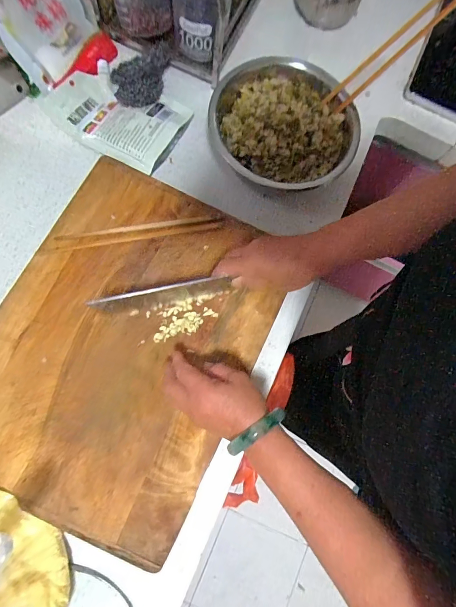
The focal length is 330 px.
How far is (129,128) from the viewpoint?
0.518 m

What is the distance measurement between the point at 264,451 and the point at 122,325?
0.811ft

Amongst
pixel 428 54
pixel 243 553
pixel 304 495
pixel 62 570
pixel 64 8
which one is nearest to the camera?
pixel 304 495

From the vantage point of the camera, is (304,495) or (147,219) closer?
(304,495)

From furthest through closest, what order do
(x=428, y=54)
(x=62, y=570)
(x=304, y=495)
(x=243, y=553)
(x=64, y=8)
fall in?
(x=243, y=553) → (x=428, y=54) → (x=64, y=8) → (x=62, y=570) → (x=304, y=495)

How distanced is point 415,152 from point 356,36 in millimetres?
295

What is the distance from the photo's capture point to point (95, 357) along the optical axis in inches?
17.23

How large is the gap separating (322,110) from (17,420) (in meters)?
0.608

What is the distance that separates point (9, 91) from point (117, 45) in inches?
7.64

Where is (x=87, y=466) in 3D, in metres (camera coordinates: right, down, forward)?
(-0.171, 0.199, 0.406)

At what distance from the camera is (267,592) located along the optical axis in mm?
1149

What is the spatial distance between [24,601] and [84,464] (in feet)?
0.467

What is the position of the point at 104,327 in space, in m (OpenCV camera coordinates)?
(-0.165, 0.033, 0.448)

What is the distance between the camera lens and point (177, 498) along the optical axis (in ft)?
1.378

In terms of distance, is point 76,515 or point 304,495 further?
point 76,515

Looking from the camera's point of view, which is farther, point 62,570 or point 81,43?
point 81,43

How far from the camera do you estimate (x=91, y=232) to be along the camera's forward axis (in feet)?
1.548

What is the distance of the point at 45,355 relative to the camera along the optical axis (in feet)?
1.431

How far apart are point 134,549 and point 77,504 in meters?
0.087

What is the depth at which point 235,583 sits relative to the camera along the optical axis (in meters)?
1.127

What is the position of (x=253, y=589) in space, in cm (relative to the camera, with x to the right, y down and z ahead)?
(8.6, 97.5, 113.4)

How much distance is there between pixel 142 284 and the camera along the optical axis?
1.551 ft

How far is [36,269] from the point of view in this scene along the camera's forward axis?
459 millimetres
